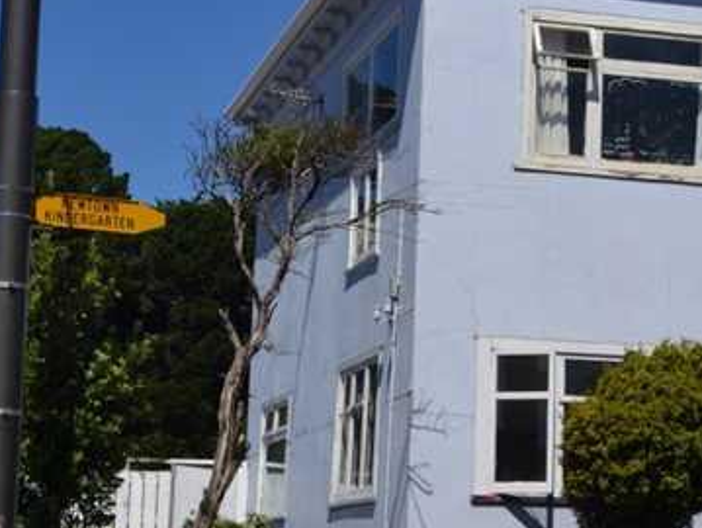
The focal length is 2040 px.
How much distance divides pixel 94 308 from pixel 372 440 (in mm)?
4662

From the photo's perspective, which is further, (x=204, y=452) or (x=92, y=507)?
(x=204, y=452)

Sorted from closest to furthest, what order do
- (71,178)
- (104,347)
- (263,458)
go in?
(104,347), (263,458), (71,178)

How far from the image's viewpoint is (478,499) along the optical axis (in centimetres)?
2039

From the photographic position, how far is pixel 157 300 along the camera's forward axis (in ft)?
204

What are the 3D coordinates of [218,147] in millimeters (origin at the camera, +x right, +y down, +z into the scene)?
(-1353, -1190, 21167)

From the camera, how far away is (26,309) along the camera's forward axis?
52.8 feet

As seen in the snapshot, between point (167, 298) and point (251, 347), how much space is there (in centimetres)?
4196

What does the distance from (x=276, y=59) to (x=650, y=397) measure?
10.1 meters

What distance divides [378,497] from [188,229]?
40.1m

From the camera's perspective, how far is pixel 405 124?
21683 millimetres

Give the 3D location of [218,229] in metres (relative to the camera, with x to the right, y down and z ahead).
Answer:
(-3.92, -1.01, 61.16)

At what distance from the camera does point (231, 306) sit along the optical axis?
62714 millimetres

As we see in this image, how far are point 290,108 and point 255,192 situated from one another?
6.52 meters

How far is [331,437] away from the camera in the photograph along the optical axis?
78.9 feet

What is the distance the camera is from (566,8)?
845 inches

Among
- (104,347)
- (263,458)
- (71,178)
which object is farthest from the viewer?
(71,178)

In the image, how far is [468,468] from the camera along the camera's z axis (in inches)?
806

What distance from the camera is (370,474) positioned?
2230 centimetres

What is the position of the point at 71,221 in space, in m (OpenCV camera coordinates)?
(-2.19, -0.33, 16.35)

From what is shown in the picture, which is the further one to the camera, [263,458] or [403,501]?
[263,458]

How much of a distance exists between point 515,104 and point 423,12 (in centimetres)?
134

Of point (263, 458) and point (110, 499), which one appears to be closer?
point (110, 499)
